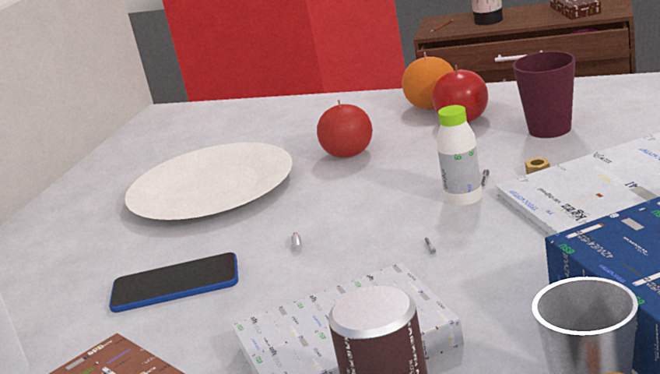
Query: is the cup at [546, 92] thinner than 3 centimetres across
Return a boolean.
Result: False
Query: Which of these two is further from the camera: the phone, the plate?
Result: My answer is the plate.
Query: Looking at this picture, how long is the cup at [546, 92]? A rough figure will do.
Result: Looks like 11 centimetres.
Query: Between the plug at [296, 241] and the cup at [546, 92], what's the distance? A rough figure will do.
Result: That's roughly 37 centimetres.
